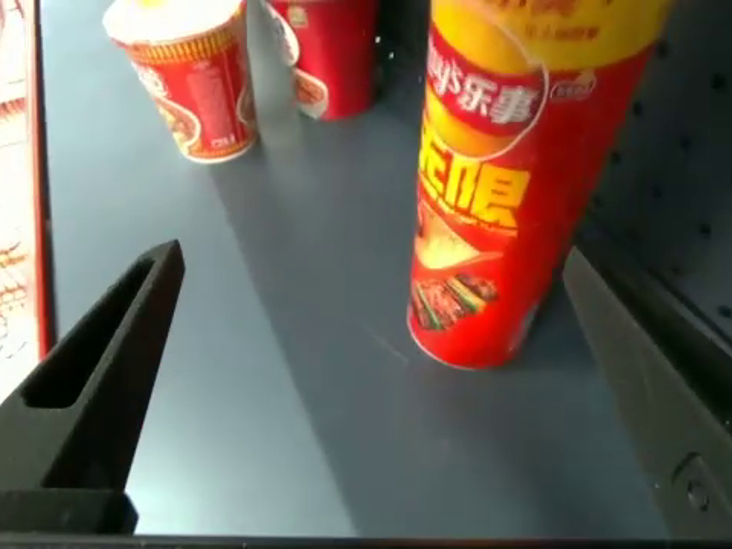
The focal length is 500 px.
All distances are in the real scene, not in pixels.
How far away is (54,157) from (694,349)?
17.62 inches

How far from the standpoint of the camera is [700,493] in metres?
0.08

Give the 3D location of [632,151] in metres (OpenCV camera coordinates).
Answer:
(0.118, -0.055, 0.226)

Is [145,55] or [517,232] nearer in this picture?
[517,232]

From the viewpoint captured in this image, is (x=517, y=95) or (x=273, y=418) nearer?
(x=517, y=95)

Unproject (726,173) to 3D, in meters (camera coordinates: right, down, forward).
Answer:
(0.133, -0.038, 0.189)

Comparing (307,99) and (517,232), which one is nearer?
(517,232)

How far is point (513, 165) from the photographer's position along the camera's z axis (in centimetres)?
15.4

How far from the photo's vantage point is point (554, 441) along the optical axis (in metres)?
0.23

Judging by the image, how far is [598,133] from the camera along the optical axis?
14.7 centimetres

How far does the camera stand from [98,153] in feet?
1.29

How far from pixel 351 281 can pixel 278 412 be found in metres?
0.09

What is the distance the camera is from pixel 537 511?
215mm

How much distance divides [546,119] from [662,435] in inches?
3.44

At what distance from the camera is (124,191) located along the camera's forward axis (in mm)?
361

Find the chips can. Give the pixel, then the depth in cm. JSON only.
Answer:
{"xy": [513, 199], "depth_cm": 16.6}

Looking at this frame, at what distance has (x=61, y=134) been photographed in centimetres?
41.0

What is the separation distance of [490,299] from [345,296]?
10.3 cm
